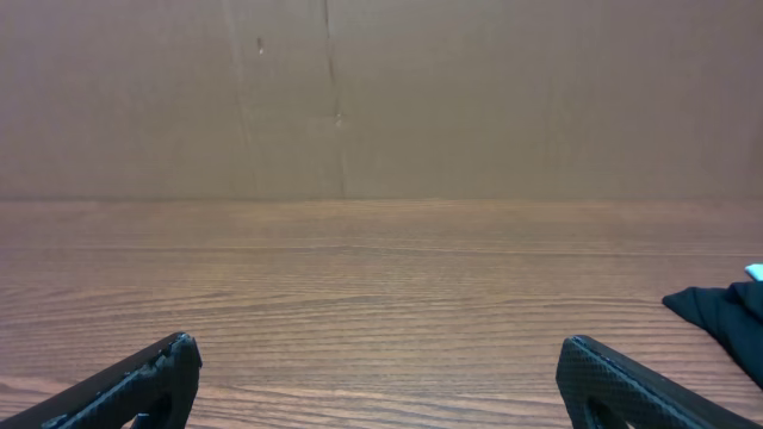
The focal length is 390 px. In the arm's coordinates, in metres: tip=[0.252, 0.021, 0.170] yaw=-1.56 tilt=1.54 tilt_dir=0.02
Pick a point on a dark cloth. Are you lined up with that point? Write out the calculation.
Dark cloth: pixel (724, 310)
Going straight down, the gripper lands: below the picture
Offset right in the picture ≈ 0.295 m
Offset up in the picture ≈ 0.197 m
Picture right, in the arm's axes = (cos(yaw), sin(yaw)) = (cos(-1.56), sin(-1.56)) = (0.011, -1.000)
Picture up, in the arm's axes = (-sin(yaw), cos(yaw)) = (1.000, 0.011)
Move = offset right × picture right + offset up × picture up = 0.295 × (0.011, -1.000) + 0.197 × (1.000, 0.011) = (0.200, -0.293) m
Target = tip + move = (0.252, 0.021) + (0.200, -0.293) = (0.452, -0.272) m
Length of the move = √(0.200² + (-0.293)²) = 0.355 m
Lined up (within 0.02 m)? 0.355 ≥ 0.02, so no
